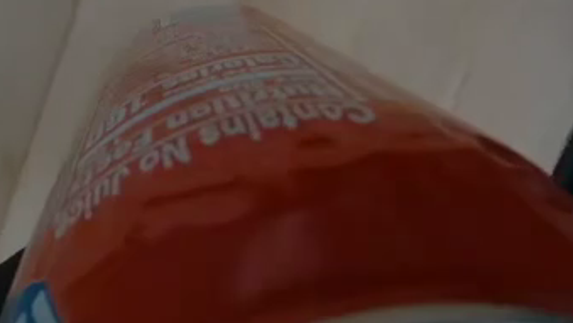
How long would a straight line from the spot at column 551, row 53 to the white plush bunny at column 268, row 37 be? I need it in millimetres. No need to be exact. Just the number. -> not visible
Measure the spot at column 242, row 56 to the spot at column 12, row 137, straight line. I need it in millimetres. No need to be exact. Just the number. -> 122
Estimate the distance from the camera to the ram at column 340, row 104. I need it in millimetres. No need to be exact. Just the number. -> not in the image
